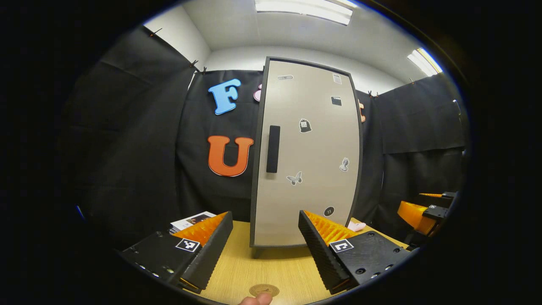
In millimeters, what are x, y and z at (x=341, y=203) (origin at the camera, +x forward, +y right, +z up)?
(395, 253, -198)

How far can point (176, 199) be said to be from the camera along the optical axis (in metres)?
0.703

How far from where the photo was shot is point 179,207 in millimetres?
719

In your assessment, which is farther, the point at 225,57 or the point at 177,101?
the point at 225,57

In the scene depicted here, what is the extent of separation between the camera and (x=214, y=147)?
32.50 inches

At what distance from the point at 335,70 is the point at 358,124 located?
285 mm

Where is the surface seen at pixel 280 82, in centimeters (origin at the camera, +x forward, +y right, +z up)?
(40.5, 3.8, 27.7)

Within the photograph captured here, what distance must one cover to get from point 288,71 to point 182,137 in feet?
2.643

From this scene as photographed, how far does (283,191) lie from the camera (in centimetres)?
38.3

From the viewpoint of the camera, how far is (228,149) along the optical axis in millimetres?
832

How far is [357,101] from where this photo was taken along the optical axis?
39.7cm

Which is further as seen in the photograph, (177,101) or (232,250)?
(177,101)

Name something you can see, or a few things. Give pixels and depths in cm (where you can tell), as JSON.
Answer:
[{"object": "table", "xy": [271, 267]}, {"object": "cabinet door", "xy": [307, 156], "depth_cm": 39.4}, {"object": "coaster", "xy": [264, 290]}]

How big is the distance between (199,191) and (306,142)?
2.484 feet

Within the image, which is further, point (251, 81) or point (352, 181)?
point (251, 81)

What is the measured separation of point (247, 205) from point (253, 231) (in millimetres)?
430

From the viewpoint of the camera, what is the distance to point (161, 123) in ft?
2.068

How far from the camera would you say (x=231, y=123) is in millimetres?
884
